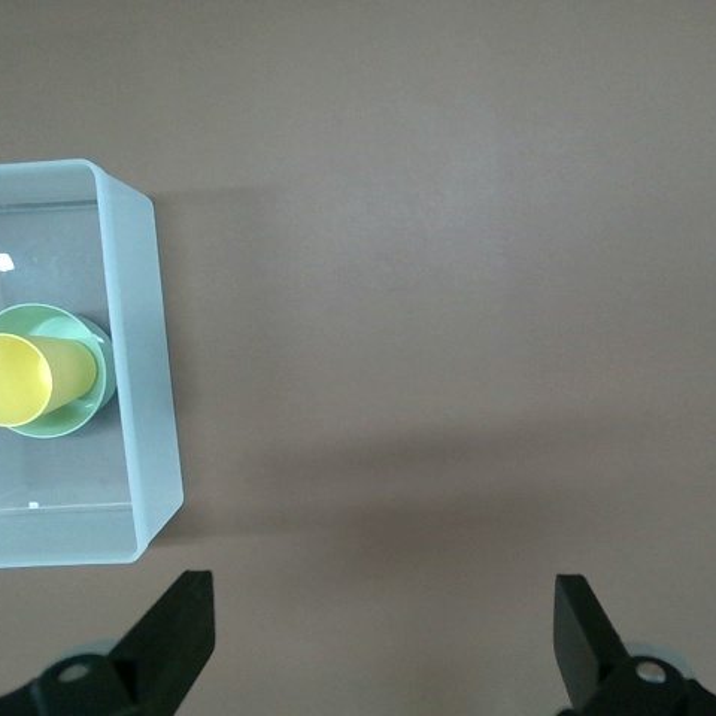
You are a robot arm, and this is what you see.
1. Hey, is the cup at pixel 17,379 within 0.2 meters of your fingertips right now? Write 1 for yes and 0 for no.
0
